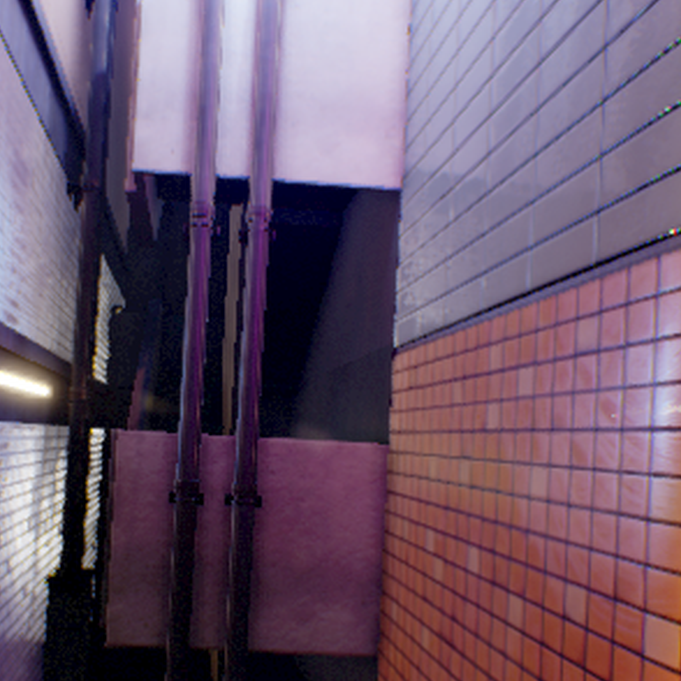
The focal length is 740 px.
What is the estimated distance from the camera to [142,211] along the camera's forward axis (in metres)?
8.51

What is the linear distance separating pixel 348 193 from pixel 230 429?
3.41m

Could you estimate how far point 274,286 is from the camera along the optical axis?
37.5 ft

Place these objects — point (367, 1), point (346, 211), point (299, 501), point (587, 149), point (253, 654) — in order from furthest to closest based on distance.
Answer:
point (253, 654) > point (346, 211) > point (367, 1) > point (299, 501) > point (587, 149)

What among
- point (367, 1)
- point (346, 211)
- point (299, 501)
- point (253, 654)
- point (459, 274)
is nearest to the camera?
point (459, 274)

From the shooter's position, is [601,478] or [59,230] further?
[59,230]

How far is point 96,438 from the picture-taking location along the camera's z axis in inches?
484

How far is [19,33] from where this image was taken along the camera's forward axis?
6.04 meters

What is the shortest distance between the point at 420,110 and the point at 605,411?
435 centimetres

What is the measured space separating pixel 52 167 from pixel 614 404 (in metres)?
6.22

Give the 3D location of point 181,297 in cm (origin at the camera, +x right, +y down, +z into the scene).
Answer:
(-366, -92, 1658)

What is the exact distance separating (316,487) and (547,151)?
383cm

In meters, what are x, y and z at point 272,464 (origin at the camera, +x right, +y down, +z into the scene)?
(-0.70, 1.23, 7.14)

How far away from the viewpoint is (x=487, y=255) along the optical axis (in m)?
5.41

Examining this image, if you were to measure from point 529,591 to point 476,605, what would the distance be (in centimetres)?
79

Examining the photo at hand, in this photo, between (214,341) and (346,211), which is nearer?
(346,211)

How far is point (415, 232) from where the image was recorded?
23.4 ft

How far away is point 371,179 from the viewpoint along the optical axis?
25.3 feet

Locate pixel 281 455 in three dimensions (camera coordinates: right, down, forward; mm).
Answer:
(-608, 1143, 7169)

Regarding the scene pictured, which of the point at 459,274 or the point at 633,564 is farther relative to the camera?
the point at 459,274

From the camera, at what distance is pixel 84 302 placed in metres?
8.47

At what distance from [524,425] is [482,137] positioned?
223 centimetres

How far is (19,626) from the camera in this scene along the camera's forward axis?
6.76 meters
